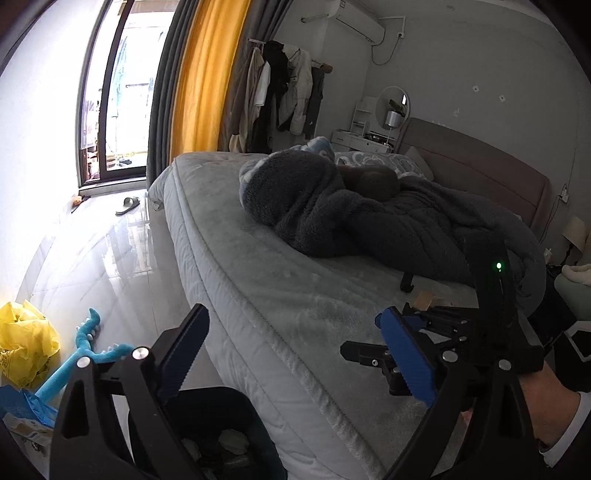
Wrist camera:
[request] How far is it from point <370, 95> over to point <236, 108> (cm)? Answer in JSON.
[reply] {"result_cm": 174.7}
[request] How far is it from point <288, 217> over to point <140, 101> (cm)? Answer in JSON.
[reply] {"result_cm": 204.4}
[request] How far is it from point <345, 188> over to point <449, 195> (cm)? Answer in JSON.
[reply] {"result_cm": 30.6}
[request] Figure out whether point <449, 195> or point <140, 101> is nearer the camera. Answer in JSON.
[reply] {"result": "point <449, 195>"}
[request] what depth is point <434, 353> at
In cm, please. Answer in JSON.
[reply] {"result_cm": 6.9}
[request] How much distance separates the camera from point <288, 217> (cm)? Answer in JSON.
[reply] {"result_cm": 41.6}
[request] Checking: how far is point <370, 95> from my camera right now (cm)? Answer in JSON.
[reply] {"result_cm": 220.3}
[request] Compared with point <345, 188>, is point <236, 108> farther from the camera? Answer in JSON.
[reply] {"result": true}
